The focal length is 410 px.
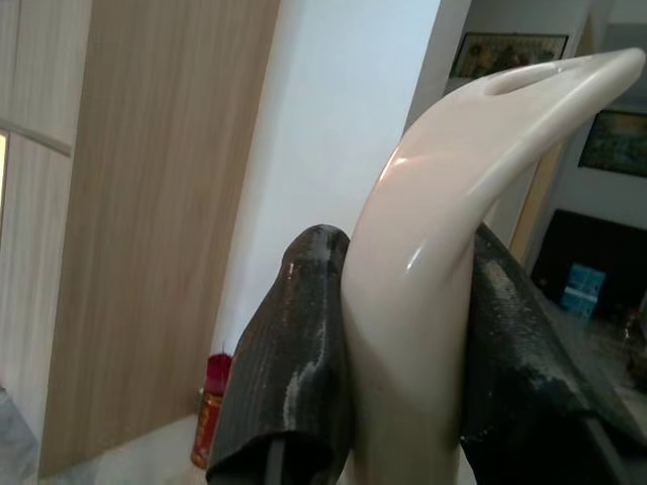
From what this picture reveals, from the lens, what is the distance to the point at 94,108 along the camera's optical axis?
785 millimetres

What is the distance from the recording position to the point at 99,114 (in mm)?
794

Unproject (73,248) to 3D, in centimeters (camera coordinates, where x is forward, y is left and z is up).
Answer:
(83.2, 51.2, -2.3)

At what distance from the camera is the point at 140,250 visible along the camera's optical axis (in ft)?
3.08

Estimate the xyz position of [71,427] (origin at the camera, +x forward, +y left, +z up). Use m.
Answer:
(0.951, 0.589, -0.446)

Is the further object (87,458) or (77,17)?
(87,458)

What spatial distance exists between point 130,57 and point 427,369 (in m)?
0.92

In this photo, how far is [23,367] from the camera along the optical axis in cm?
96.9

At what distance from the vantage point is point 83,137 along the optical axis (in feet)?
2.58

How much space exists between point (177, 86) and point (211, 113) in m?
0.10

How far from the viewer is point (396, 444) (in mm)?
63

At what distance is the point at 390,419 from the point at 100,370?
3.563 ft

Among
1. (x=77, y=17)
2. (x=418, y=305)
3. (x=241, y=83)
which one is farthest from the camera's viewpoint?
(x=241, y=83)

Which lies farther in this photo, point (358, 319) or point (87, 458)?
point (87, 458)

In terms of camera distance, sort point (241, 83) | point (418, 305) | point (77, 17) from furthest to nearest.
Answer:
point (241, 83), point (77, 17), point (418, 305)

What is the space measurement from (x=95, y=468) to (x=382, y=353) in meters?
1.23

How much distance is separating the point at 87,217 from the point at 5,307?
0.43 metres

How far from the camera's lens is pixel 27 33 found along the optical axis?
89.2 centimetres

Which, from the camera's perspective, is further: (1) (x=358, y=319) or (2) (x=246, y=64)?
(2) (x=246, y=64)

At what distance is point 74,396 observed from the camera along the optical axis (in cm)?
93.0

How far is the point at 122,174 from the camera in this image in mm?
858

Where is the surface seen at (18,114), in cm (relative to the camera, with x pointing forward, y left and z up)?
(93.3, 69.7, 27.9)

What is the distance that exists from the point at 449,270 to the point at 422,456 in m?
0.03
